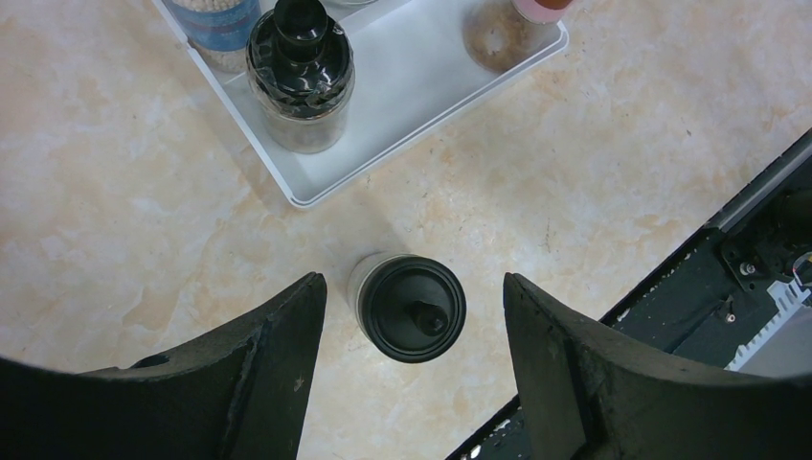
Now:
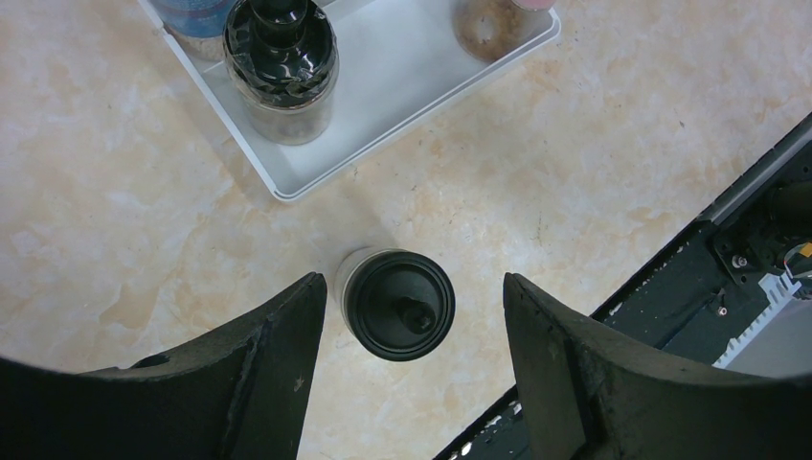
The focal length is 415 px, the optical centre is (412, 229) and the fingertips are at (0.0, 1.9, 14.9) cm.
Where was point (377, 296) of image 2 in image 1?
[390, 300]
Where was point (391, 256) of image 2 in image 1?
[403, 261]
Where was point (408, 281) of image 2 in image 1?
[420, 285]
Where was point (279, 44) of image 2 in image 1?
[299, 58]
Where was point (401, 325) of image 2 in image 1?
[415, 328]
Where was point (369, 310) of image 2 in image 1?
[383, 314]
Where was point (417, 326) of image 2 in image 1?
[430, 328]
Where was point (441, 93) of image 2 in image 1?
[452, 103]
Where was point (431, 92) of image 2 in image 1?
[442, 102]
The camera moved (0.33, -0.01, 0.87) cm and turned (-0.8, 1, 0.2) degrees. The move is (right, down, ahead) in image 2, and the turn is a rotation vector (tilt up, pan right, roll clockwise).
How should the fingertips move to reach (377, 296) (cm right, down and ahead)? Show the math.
Match in image 1: (390, 300)
Lens distortion: small
With the camera's turn undone = (390, 300) rotated by (0.8, -1, -0.2) degrees = (383, 294)
Parallax in x = 383 − 377 = 6 px, too small to triangulate
Estimated depth ≈ 22.7 cm
Right of the camera = (x − centre x) × depth ÷ focal length = (377 − 412) × 22.7 ÷ 415 = -1.9 cm
Down from the camera = (y − centre y) × depth ÷ focal length = (296 − 229) × 22.7 ÷ 415 = 3.7 cm
Offset = (right, down, depth) − fingertips = (-1.9, 3.7, 22.7) − (0.0, 1.9, 14.9) = (-1.9, 1.8, 7.8) cm
Between the fingers? no
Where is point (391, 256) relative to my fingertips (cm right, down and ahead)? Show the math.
Match in image 1: (403, 261)
Lens distortion: small
With the camera's turn undone = (403, 261) rotated by (0.8, -1, -0.2) degrees = (396, 255)
Parallax in x = 396 − 391 = 5 px, too small to triangulate
Estimated depth ≈ 23.3 cm
Right of the camera = (x − centre x) × depth ÷ focal length = (391 − 412) × 23.3 ÷ 415 = -1.2 cm
Down from the camera = (y − centre y) × depth ÷ focal length = (256 − 229) × 23.3 ÷ 415 = 1.5 cm
Offset = (right, down, depth) − fingertips = (-1.2, 1.5, 23.3) − (0.0, 1.9, 14.9) = (-1.2, -0.4, 8.4) cm
Between the fingers? no
